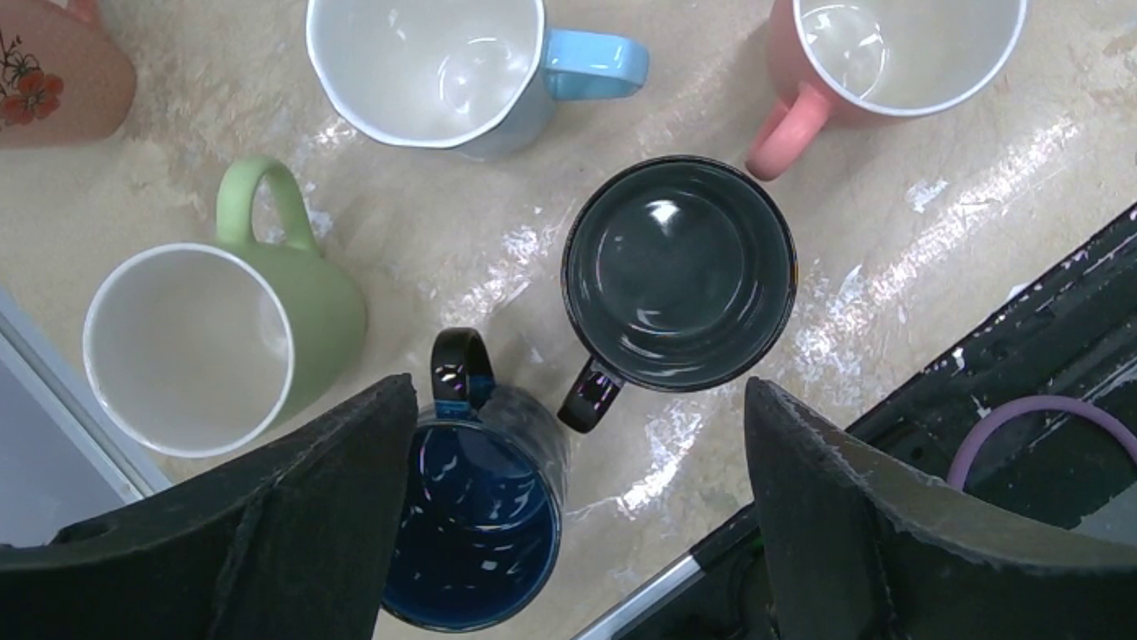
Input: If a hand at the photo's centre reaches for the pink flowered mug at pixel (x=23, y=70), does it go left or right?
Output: Left
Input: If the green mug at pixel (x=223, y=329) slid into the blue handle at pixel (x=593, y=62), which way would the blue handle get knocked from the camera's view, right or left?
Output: Right
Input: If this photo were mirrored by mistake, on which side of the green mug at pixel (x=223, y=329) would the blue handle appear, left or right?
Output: Left
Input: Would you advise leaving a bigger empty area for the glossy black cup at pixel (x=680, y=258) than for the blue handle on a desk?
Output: Yes
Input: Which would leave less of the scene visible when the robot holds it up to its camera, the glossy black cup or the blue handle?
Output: The glossy black cup
